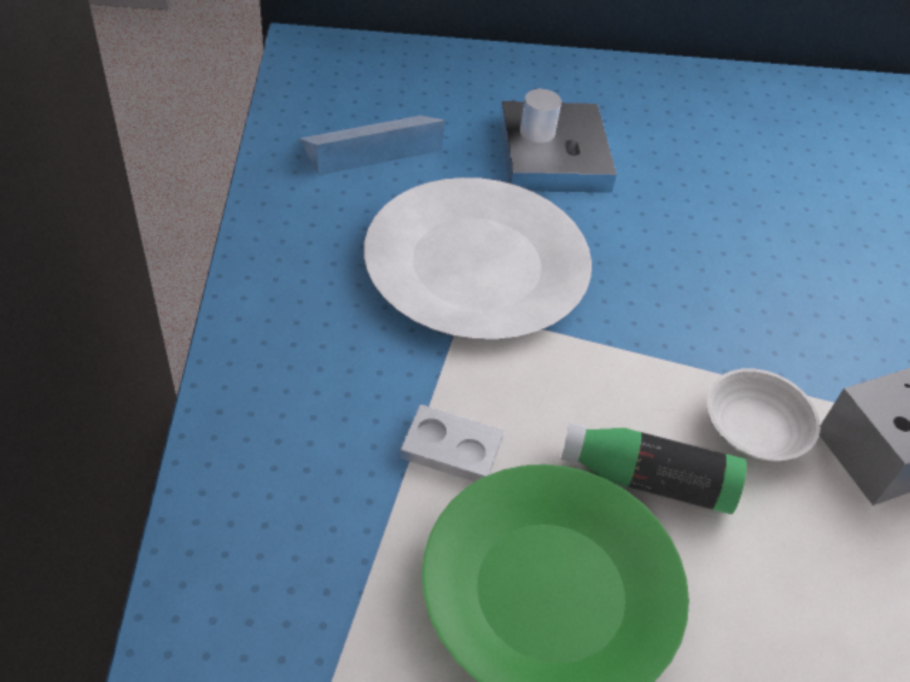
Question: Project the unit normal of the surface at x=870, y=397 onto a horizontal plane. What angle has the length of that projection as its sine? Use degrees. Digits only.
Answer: 0

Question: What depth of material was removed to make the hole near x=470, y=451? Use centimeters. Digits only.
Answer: 0.5

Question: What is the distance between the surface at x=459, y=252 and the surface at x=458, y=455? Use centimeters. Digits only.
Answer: 23.0

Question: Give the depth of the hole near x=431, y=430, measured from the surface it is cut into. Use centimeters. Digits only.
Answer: 0.7

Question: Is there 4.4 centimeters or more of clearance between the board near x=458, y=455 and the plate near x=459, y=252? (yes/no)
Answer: Yes

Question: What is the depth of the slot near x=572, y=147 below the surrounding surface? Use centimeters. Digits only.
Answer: 1.6

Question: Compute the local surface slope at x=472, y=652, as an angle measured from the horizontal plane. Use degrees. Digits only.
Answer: 31

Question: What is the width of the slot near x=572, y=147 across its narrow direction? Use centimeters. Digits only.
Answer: 1.4

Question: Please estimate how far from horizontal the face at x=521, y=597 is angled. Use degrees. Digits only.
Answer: 0

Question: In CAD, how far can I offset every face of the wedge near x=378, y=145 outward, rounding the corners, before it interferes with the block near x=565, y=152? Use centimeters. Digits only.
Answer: 6.6

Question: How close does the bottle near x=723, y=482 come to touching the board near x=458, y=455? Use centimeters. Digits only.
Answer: 4.8

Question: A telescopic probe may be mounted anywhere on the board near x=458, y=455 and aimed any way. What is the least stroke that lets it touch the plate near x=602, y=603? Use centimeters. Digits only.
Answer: 1.3

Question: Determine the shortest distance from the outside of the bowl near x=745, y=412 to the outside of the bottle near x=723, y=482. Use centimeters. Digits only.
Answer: 1.2

